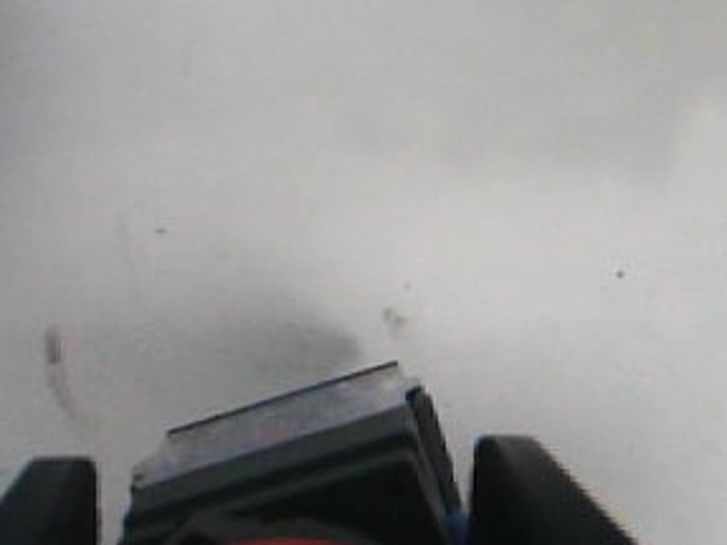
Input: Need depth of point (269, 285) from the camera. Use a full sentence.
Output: Point (269, 285) lies at roughly 195 mm from the camera.
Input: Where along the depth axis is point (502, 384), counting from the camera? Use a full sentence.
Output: From where the picture was taken, point (502, 384) is about 193 mm away.
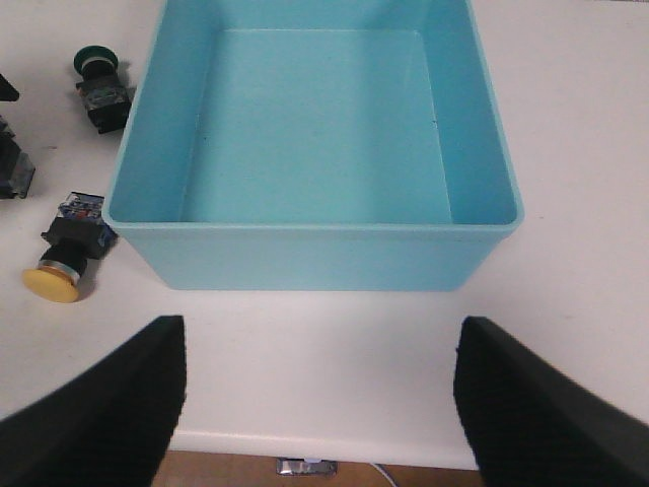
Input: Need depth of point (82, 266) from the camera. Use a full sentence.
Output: Point (82, 266) lies at roughly 361 mm from the camera.
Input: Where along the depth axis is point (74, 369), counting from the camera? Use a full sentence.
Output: From where the picture was taken, point (74, 369) is about 337 mm away.
